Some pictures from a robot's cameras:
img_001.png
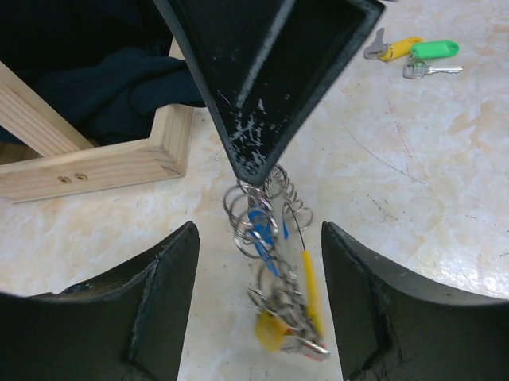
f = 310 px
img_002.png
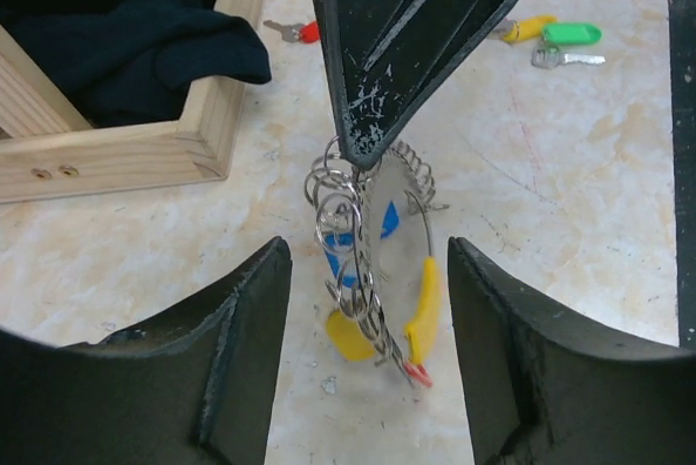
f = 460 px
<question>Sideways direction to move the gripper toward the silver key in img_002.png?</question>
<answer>right</answer>
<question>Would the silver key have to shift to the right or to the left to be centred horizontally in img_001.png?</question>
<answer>left</answer>
